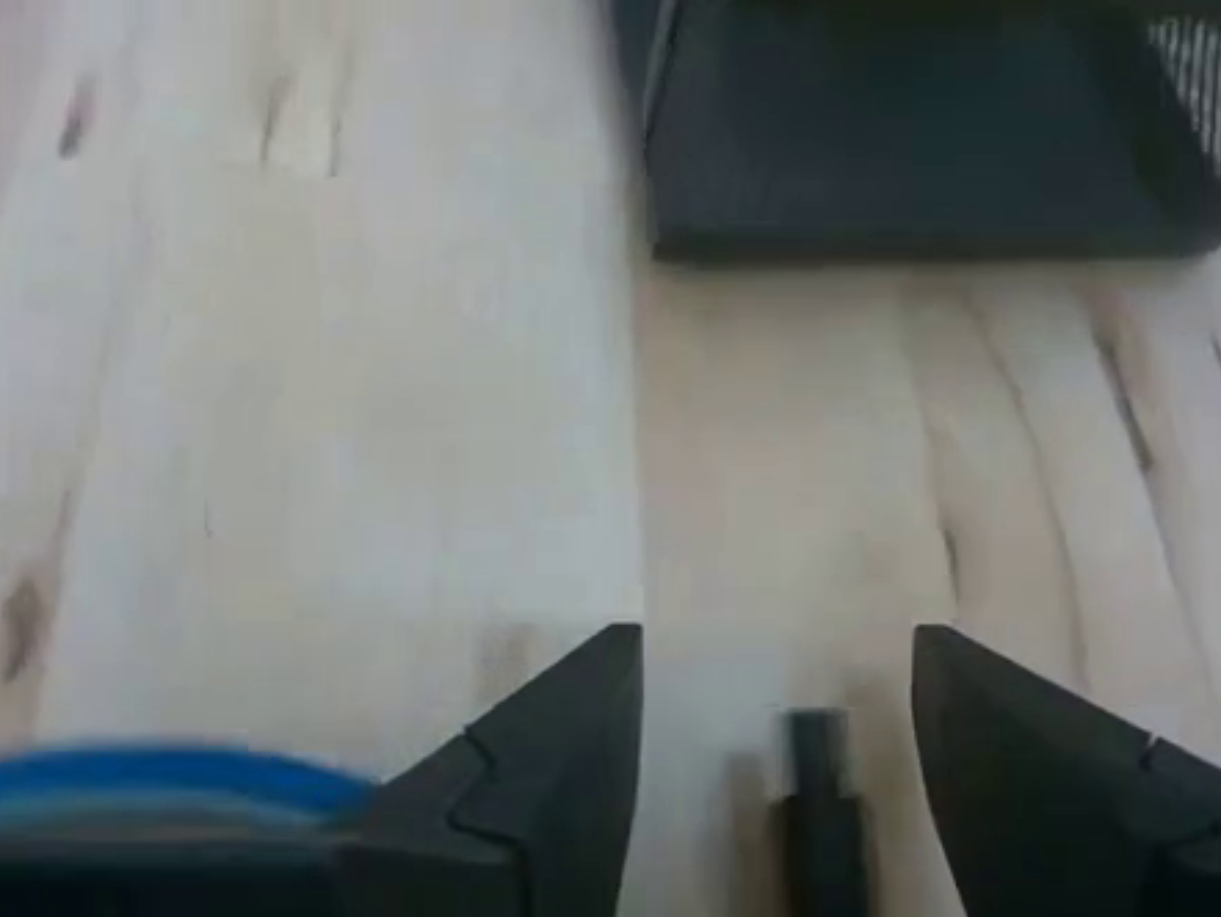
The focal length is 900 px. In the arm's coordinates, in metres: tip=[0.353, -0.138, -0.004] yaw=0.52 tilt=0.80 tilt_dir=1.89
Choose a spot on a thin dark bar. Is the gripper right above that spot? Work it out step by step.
Thin dark bar: at (816, 813)
Going straight down, the gripper lands at: (763, 668)
Error right in the picture: about 0.006 m
Error up in the picture: about -0.017 m
Picture right, in the arm's axes = (cos(yaw), sin(yaw)) = (cos(0.52), sin(0.52)) = (0.868, 0.497)
Picture up, in the arm's axes = (-sin(yaw), cos(yaw)) = (-0.497, 0.868)
Move = error right * picture right + error up * picture up = 0.006 * (0.868, 0.497) + (-0.017) * (-0.497, 0.868) = (0.014, -0.012) m
New position = tip + move = (0.353, -0.138) + (0.014, -0.012) = (0.367, -0.150) m
Length of the move = sqrt(0.014^2 + (-0.012)^2) = 0.018 m
Lined up (within 0.02 m)? 0.018 < 0.02, so yes
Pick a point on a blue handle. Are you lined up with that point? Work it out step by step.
Blue handle: at (84, 788)
Going straight down, the gripper lands at: (763, 668)
Error right in the picture: about -0.075 m
Error up in the picture: about -0.017 m
Picture right, in the arm's axes = (cos(yaw), sin(yaw)) = (cos(0.52), sin(0.52)) = (0.868, 0.497)
Picture up, in the arm's axes = (-sin(yaw), cos(yaw)) = (-0.497, 0.868)
Move = error right * picture right + error up * picture up = -0.075 * (0.868, 0.497) + (-0.017) * (-0.497, 0.868) = (-0.057, -0.052) m
New position = tip + move = (0.353, -0.138) + (-0.057, -0.052) = (0.296, -0.190) m
Length of the move = sqrt((-0.057)^2 + (-0.052)^2) = 0.077 m
Lined up (within 0.02 m)? 0.077 >= 0.02, so no
